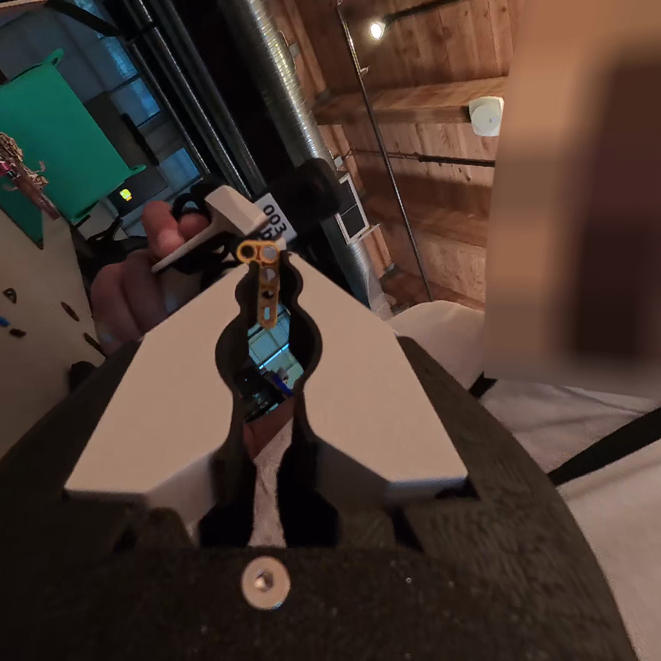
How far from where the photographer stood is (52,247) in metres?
0.700

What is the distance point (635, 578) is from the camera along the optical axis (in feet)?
0.826

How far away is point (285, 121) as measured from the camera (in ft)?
12.086

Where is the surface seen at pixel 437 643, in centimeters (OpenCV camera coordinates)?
(1.1, 3.4, 5.0)

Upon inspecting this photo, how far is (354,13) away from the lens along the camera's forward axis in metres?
3.277

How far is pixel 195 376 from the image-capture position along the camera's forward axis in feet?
0.270

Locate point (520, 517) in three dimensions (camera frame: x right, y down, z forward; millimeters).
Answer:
(27, 27, 68)

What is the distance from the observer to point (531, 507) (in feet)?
0.228

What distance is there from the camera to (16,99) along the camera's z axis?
3.200ft

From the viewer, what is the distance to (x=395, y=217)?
4473mm

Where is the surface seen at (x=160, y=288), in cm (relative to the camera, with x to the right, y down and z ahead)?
(-10.9, -2.9, 23.9)

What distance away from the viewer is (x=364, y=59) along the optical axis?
3.597 metres
